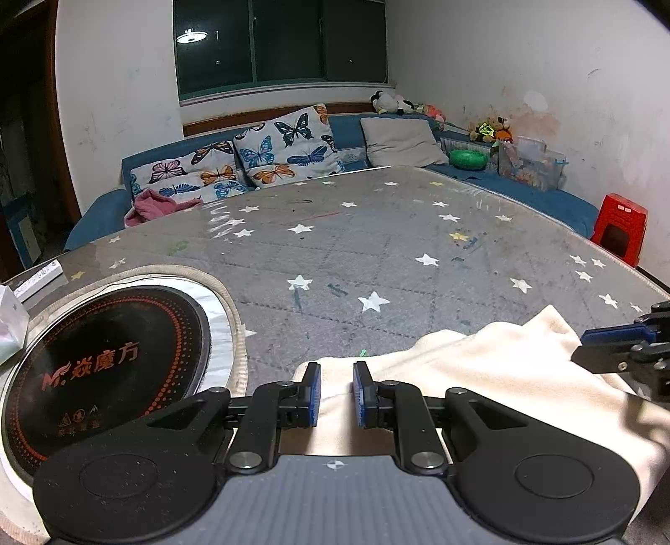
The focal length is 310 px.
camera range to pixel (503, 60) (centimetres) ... 153
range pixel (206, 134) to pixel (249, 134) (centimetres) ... 38
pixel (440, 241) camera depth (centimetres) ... 33
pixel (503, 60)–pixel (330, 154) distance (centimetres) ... 154
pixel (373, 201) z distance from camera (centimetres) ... 45
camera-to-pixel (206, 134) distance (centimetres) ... 170
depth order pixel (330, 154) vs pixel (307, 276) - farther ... pixel (330, 154)
